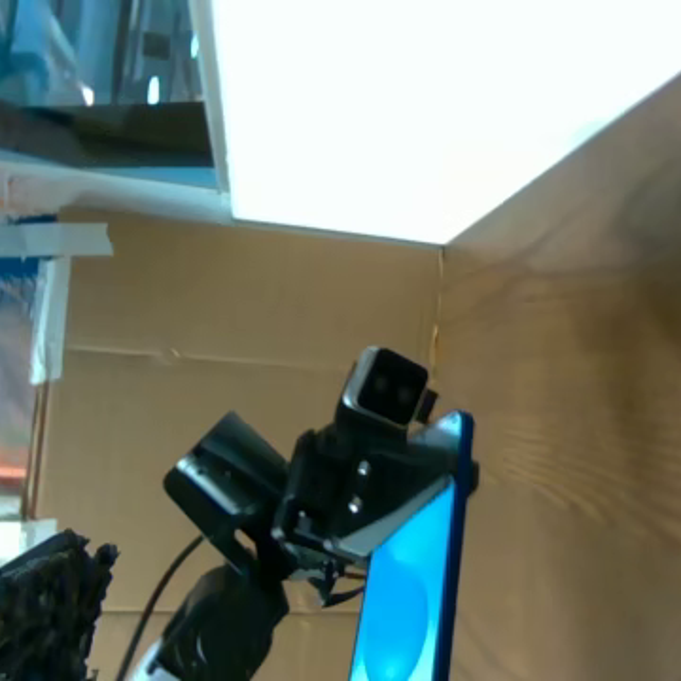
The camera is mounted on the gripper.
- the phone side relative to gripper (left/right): Right
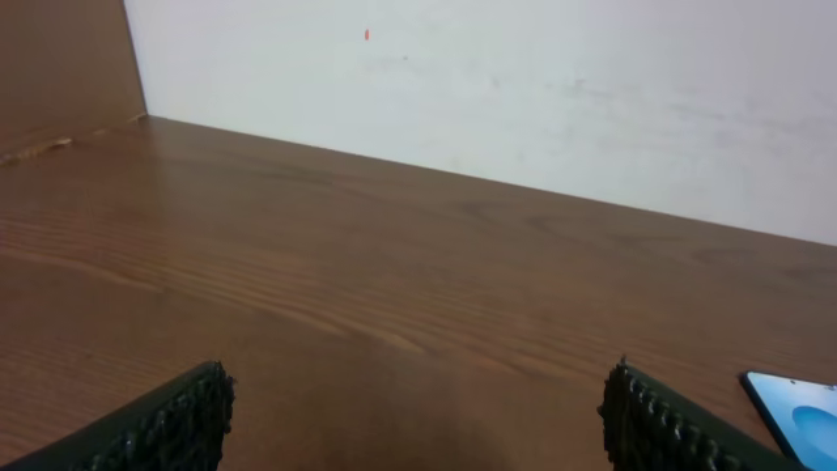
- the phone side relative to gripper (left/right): Right
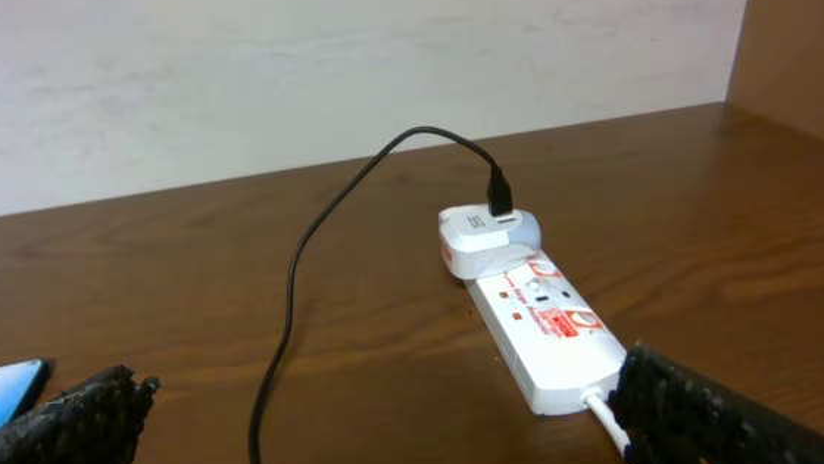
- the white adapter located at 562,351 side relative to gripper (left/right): Right
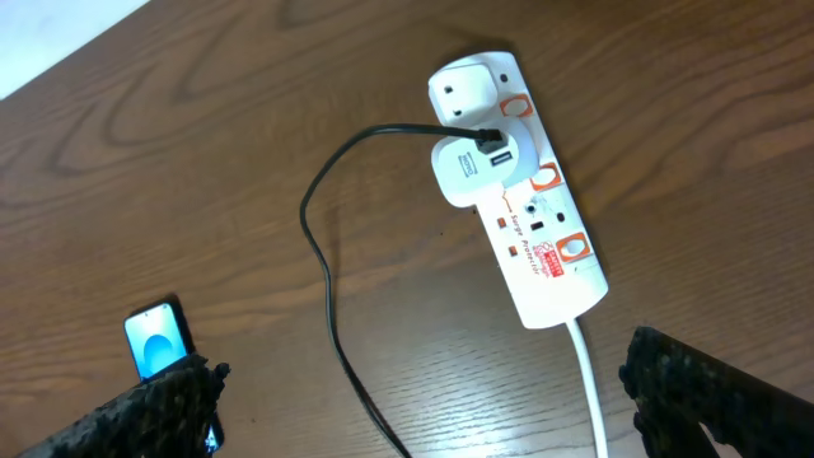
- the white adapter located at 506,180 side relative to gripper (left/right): Right
